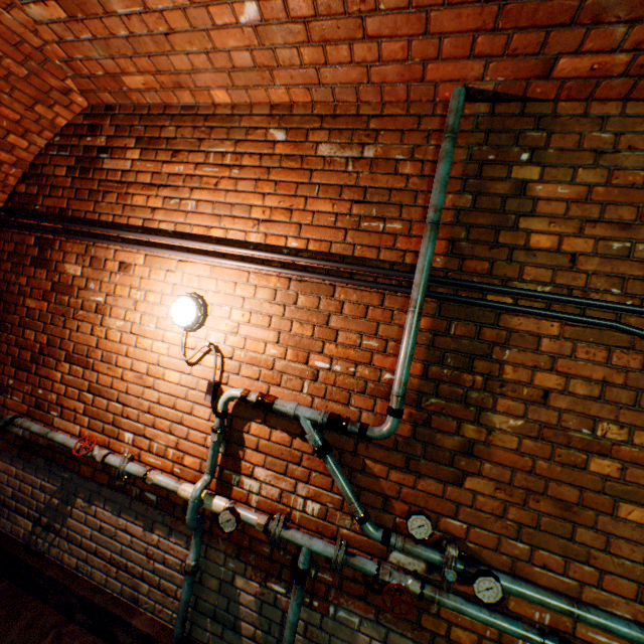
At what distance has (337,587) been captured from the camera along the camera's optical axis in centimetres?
197

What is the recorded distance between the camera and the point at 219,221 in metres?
2.34

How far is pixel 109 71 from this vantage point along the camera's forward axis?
236 cm

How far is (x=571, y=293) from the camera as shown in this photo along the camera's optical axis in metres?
1.70

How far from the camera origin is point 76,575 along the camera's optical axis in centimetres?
253

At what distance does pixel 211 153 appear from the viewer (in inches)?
93.9

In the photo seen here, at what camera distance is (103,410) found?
8.39 ft

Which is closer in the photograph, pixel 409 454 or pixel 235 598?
pixel 409 454

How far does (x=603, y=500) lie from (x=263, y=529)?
73.2 inches

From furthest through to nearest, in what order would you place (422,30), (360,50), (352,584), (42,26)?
(42,26)
(352,584)
(360,50)
(422,30)

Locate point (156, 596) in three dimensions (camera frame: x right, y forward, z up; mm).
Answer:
(-1199, 2332, -1986)

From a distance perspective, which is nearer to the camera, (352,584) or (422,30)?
(422,30)

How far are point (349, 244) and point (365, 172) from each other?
1.52 feet

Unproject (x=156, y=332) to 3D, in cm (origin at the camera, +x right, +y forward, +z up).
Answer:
(-126, 245, -8)

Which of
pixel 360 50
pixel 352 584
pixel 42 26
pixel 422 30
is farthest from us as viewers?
pixel 42 26

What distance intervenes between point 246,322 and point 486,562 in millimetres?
1988

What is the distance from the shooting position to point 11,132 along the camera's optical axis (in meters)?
2.68

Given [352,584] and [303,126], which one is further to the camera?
[303,126]

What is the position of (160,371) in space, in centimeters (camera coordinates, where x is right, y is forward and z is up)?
(-121, 242, -37)

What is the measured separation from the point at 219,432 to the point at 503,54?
265 cm

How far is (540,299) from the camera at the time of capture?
172cm

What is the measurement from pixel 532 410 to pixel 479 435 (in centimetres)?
31

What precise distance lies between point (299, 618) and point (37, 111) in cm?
426
